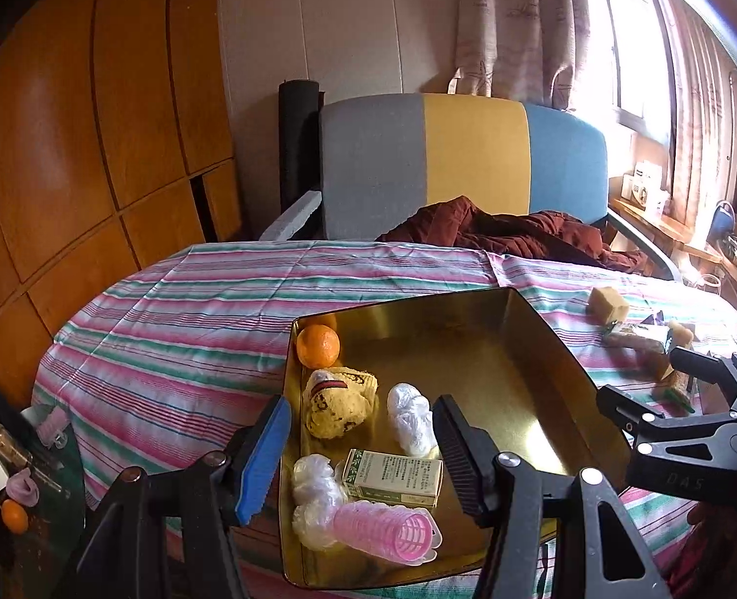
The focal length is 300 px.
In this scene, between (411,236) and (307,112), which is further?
(307,112)

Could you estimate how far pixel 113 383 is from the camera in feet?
1.025

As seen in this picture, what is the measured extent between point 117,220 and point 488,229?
100.9 centimetres

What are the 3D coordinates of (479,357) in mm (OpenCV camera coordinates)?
(128, 65, 325)

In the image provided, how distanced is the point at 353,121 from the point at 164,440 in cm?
106.5

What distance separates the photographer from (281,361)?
1.131ft

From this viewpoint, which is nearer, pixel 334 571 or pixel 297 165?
pixel 334 571

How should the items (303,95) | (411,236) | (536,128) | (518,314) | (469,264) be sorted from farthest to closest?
(303,95) → (536,128) → (411,236) → (469,264) → (518,314)

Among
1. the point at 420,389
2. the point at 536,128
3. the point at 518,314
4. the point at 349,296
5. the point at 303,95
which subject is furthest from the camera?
the point at 303,95

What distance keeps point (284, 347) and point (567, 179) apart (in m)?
1.095

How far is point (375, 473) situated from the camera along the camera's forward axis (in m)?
0.190

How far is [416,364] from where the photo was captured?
32.5cm

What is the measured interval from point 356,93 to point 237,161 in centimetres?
65.0

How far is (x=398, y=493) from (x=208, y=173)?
1.262m

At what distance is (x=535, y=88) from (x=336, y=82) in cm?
81.6

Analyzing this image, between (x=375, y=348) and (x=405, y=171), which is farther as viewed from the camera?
(x=405, y=171)

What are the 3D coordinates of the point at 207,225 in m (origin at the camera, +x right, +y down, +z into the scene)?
(-0.660, -0.317, 1.091)

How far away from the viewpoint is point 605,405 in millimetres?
123

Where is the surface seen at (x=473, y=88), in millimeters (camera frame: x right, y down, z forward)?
(423, -858, 943)

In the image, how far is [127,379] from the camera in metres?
0.321

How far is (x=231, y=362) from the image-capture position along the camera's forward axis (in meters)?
0.347

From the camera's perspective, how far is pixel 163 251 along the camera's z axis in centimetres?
85.3

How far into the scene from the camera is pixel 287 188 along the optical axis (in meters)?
1.120
